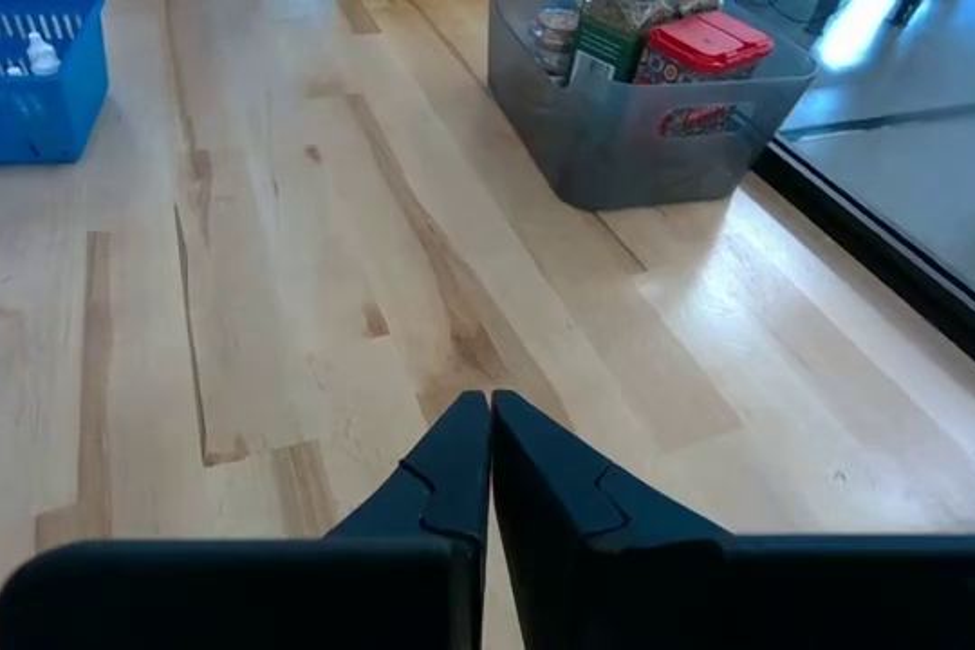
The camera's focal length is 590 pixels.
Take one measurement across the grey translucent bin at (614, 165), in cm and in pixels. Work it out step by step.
Physical size ≈ 18.5 cm
Edge pixels: (494, 94), (772, 136)
Apparent size = √((772 - 494)² + (136 - 94)²) = 281 px
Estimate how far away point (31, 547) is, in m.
0.200
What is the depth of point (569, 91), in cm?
31.2
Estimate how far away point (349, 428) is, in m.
0.240
